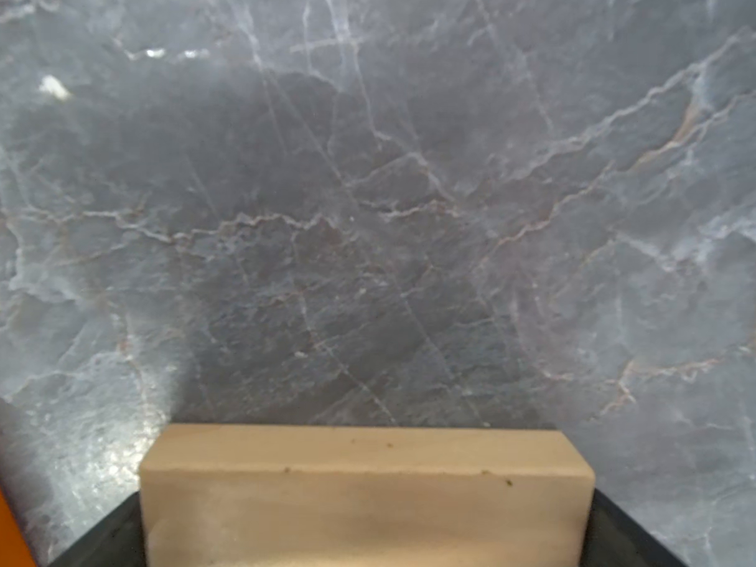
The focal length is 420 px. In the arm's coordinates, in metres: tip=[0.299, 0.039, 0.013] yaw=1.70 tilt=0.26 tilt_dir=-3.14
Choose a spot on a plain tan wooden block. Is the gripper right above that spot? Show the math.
Plain tan wooden block: at (276, 510)
Where the gripper would land: (370, 523)
Offset right in the image ≈ -0.019 m
Offset up in the image ≈ 0.012 m
Image right, in the arm's axes = (cos(yaw), sin(yaw)) = (cos(1.70), sin(1.70)) = (-0.129, 0.992)
Image up, in the arm's axes = (-sin(yaw), cos(yaw)) = (-0.992, -0.129)
Move = offset right × image right + offset up × image up = -0.019 × (-0.129, 0.992) + 0.012 × (-0.992, -0.129) = (-0.009, -0.020) m
Goal = tip + move = (0.299, 0.039) + (-0.009, -0.020) = (0.290, 0.019) m
Length of the move = √((-0.009)² + (-0.020)²) = 0.022 m
Lined up (within 0.02 m)? 0.022 ≥ 0.02, so no
